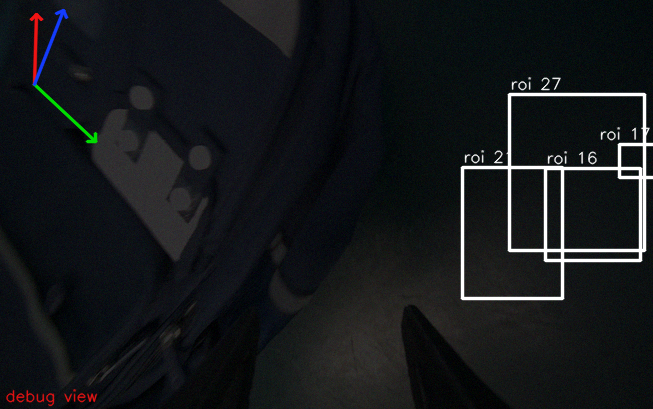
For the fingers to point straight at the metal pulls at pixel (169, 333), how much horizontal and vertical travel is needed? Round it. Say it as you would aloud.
eleven centimetres left, six centimetres down
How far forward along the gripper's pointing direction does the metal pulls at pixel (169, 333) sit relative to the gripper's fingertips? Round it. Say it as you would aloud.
four centimetres
